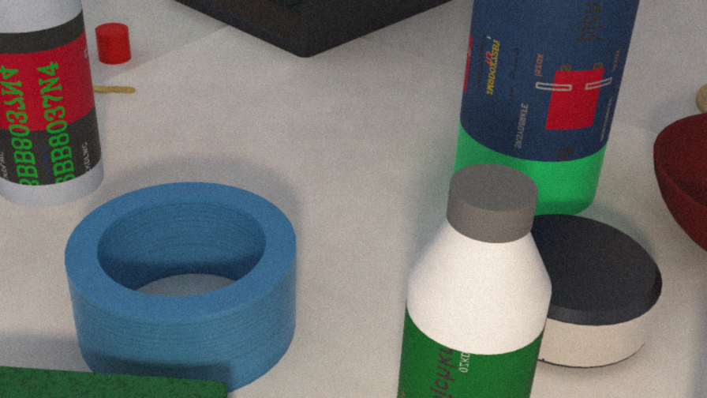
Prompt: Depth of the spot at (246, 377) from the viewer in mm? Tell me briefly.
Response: 403 mm from the camera.

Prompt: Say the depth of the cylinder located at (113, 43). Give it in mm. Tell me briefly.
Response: Depth: 666 mm.

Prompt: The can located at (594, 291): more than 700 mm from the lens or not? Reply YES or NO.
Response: NO

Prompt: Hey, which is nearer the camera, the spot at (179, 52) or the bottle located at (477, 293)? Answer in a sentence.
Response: The bottle located at (477, 293) is in front.

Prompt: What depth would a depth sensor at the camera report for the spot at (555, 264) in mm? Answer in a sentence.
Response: The spot at (555, 264) sits about 432 mm away.

